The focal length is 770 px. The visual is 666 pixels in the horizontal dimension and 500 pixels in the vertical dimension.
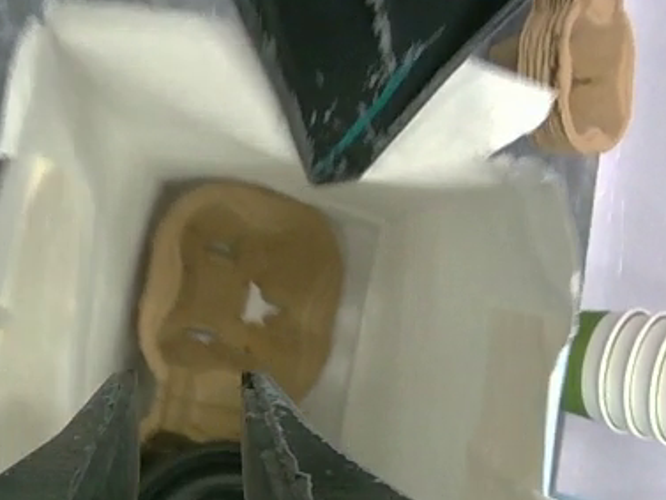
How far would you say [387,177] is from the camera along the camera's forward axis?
19.0 centimetres

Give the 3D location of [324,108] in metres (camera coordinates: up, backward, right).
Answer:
(0.030, -0.166, -0.003)

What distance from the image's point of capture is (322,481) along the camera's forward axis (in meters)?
0.089

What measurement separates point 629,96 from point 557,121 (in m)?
0.094

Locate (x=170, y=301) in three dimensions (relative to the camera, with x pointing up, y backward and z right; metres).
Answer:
(-0.023, -0.337, -0.074)

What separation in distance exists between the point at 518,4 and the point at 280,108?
52 mm

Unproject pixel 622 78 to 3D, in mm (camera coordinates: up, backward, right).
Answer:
(126, -622, 210)

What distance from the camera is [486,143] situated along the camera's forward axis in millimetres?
175

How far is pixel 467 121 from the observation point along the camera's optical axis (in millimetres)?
173

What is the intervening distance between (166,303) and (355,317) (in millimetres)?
96

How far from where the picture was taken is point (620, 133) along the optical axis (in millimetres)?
620

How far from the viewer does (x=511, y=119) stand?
171mm

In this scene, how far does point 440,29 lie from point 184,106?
0.214ft

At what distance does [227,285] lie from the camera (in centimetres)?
35.4

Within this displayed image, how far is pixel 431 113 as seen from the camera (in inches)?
6.81

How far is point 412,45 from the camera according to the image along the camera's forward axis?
0.512 feet

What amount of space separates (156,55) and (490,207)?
8.7 cm
